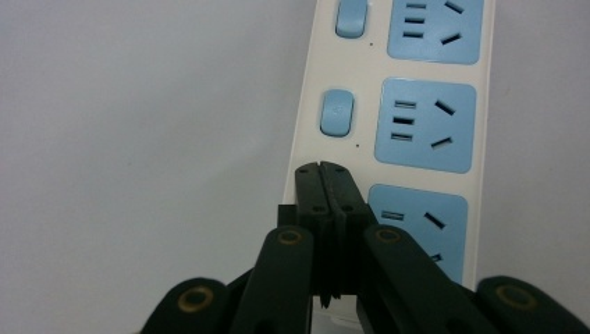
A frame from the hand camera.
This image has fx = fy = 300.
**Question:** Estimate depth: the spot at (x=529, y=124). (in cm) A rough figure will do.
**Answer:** 14 centimeters.

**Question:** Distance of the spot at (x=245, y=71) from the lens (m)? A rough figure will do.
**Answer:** 0.16 meters.

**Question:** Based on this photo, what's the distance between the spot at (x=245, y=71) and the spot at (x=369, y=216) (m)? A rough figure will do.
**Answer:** 0.11 meters.

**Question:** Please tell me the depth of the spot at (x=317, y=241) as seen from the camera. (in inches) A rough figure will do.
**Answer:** 3 inches.

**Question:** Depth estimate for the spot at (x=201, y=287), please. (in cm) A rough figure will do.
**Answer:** 6 centimeters.

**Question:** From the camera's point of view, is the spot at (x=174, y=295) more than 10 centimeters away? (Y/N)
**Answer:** N.

